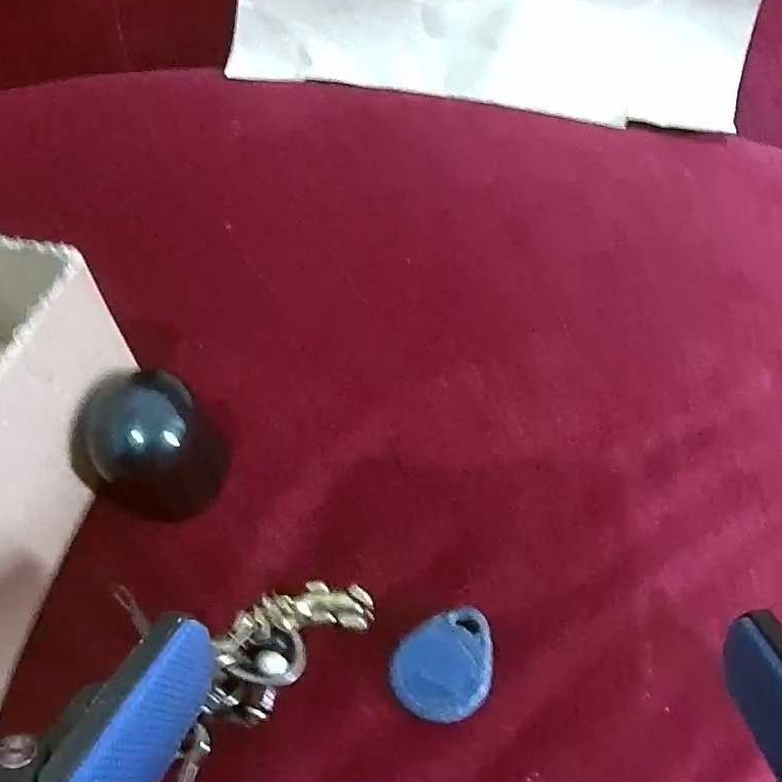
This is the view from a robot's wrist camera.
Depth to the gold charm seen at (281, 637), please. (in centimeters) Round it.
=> 16
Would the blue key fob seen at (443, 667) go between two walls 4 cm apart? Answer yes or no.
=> Yes
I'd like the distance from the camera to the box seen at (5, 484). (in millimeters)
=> 134
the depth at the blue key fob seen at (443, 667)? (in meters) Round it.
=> 0.16
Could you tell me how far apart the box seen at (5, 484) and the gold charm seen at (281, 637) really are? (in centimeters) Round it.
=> 9
